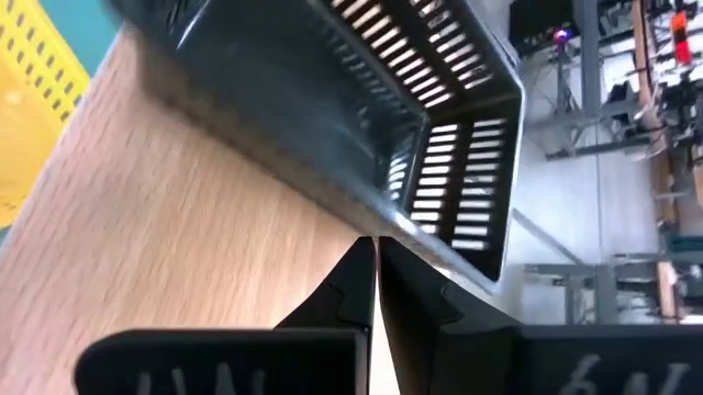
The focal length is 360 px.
Question: For this image, determine the depth of the spot at column 611, row 130.
a) 544 cm
b) 962 cm
c) 1702 cm
d) 307 cm
Answer: d) 307 cm

Question: Which of the two, the spot at column 569, row 143 or the spot at column 665, row 284, is further from the camera?
a) the spot at column 569, row 143
b) the spot at column 665, row 284
Answer: a) the spot at column 569, row 143

Question: Checking: how far is the spot at column 565, row 78 from my camera right now?
a) 501 cm
b) 299 cm
Answer: b) 299 cm

Question: Does the spot at column 577, row 305 lie farther from the camera than the spot at column 592, row 198?
a) Yes
b) No
Answer: b) No

Question: Find the distance between the spot at column 592, row 198 and the spot at column 569, row 143.
a) 298 cm
b) 50 cm
c) 164 cm
d) 91 cm
Answer: d) 91 cm

Question: Give me the range from the camera to the spot at column 644, row 140.
a) 271 cm
b) 543 cm
c) 1088 cm
Answer: a) 271 cm

